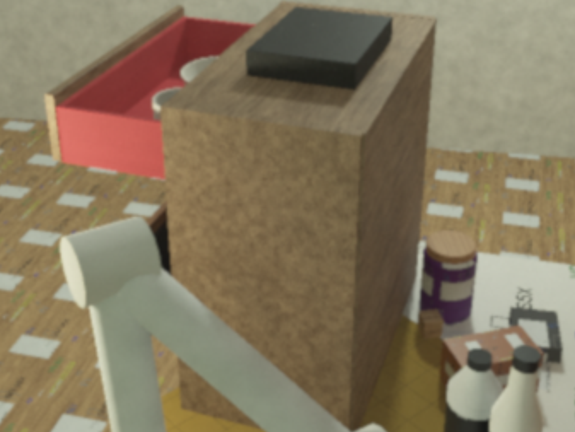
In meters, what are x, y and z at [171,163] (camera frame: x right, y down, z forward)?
(-0.140, -0.064, 1.081)

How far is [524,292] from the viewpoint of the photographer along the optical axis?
4.998 feet

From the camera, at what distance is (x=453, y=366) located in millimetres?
1284

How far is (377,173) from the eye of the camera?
42.79 inches

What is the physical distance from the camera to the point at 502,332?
131.9cm

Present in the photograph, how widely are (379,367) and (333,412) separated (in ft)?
0.55

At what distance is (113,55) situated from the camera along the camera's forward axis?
1.25m

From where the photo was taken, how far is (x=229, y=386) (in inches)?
35.65

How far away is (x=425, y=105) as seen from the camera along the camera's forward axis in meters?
1.35

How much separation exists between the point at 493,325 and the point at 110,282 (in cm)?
77.8

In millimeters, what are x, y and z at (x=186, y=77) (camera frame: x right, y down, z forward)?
(-150, -205, 1324)

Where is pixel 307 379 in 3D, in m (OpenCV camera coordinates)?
(0.026, 0.210, 1.178)

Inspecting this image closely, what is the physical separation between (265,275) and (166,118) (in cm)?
23.0

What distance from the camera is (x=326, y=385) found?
1.17 meters

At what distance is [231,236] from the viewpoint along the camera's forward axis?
110.5cm
